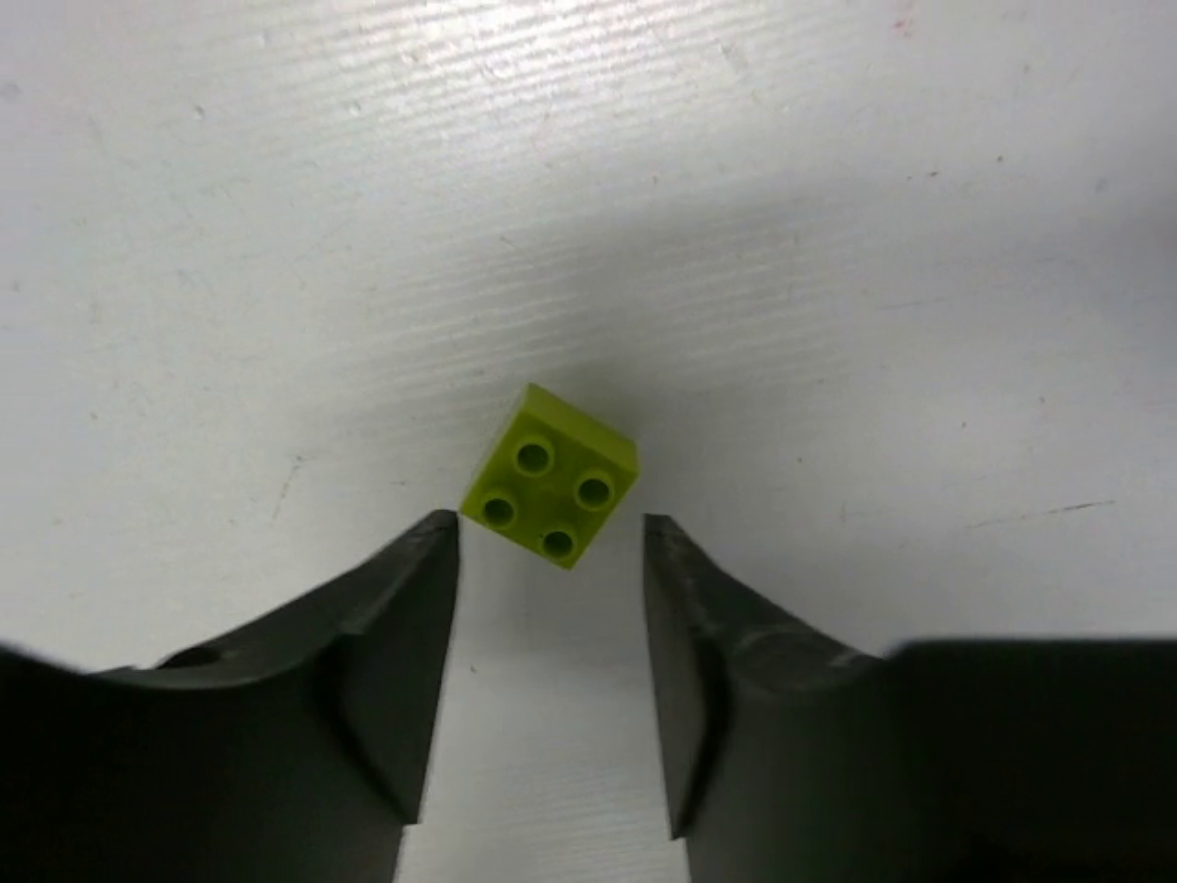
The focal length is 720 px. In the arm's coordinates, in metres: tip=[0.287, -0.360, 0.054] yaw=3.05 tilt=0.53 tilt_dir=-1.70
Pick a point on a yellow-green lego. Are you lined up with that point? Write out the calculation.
Yellow-green lego: pixel (558, 470)
Where the gripper would land: (551, 491)
Gap right in the image ~ 0.002 m
Gap up in the image ~ 0.005 m
Image right, in the arm's axes = (cos(yaw), sin(yaw)) = (cos(3.05), sin(3.05)) = (-0.996, 0.091)
Image up, in the arm's axes = (-sin(yaw), cos(yaw)) = (-0.091, -0.996)
Move = gap right * image right + gap up * image up = 0.002 * (-0.996, 0.091) + 0.005 * (-0.091, -0.996) = (-0.002, -0.005) m
Goal = tip + move = (0.287, -0.360) + (-0.002, -0.005) = (0.285, -0.365) m
Distance to move = sqrt((-0.002)**2 + (-0.005)**2) = 0.005 m
Lined up (within 0.02 m)? 0.005 < 0.02, so yes
